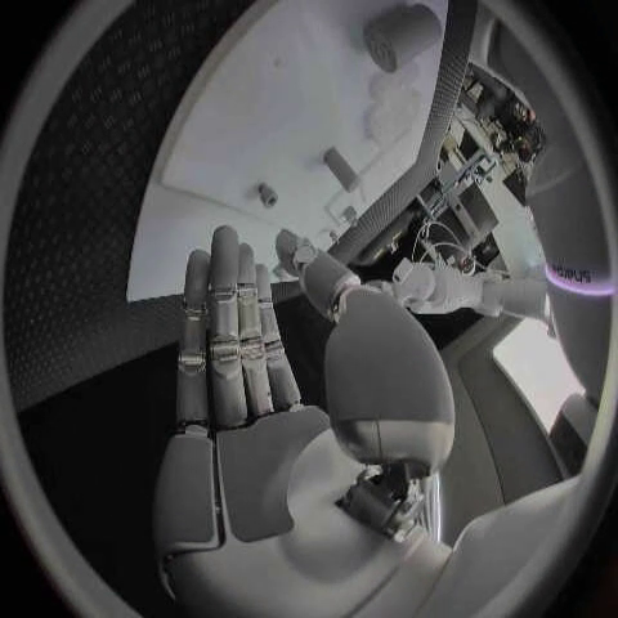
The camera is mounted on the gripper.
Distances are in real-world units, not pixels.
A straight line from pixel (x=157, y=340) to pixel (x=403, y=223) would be 161.3 centimetres long.
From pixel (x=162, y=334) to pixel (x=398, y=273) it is 48.3 centimetres.
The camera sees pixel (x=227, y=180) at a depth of 10.7 centimetres.
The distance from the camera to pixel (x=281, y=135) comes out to 10.4 centimetres.
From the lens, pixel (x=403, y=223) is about 124.9 centimetres away.
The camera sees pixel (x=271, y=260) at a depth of 26.8 centimetres.
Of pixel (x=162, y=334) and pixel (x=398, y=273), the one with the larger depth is pixel (x=398, y=273).
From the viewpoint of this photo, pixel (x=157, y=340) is 21.1 centimetres away.
